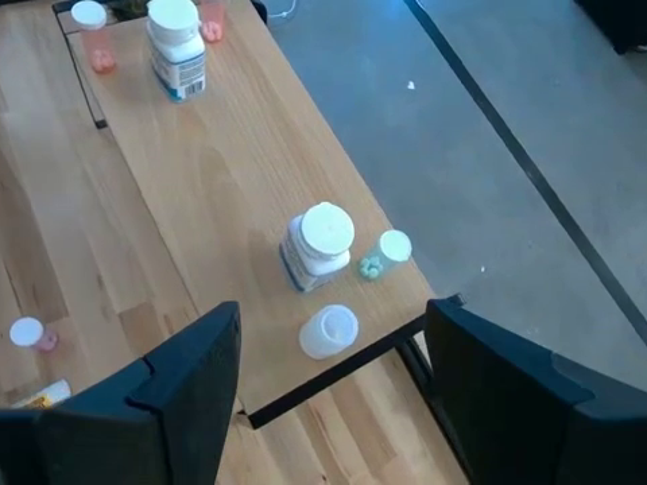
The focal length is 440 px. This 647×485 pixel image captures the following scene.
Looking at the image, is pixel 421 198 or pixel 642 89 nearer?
pixel 421 198

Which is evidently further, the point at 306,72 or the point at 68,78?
the point at 306,72

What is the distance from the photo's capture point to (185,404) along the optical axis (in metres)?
0.07

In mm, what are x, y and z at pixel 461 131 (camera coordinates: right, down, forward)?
(582, -471, 1881)

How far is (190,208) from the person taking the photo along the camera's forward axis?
0.38 m

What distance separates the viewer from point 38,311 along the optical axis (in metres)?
0.45

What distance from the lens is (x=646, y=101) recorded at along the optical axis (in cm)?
225.8

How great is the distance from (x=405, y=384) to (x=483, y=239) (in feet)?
4.23

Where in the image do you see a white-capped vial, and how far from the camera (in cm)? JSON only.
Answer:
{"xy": [330, 332], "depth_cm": 30.8}

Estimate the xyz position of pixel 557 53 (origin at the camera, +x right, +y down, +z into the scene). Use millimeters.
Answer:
(1165, -947, 2234)

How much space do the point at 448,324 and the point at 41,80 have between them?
2.116 ft

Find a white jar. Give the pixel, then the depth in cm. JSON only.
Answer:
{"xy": [321, 245], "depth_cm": 30.5}

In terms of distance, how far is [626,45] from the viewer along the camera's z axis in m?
2.35

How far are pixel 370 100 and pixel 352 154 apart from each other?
0.29 metres

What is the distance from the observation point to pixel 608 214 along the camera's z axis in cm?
190.4

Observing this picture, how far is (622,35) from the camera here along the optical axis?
7.701 ft

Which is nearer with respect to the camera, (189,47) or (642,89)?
(189,47)

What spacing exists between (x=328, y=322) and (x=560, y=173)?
1.94 m

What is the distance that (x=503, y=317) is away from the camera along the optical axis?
1.59m

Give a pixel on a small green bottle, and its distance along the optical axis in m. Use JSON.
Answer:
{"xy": [387, 253], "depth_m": 0.345}
